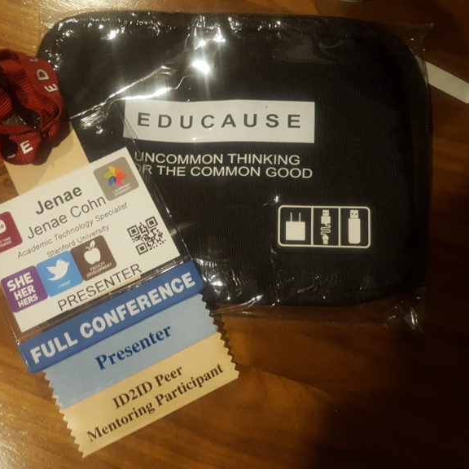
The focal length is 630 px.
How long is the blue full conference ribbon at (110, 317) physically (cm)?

10

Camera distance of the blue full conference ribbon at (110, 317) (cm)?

33

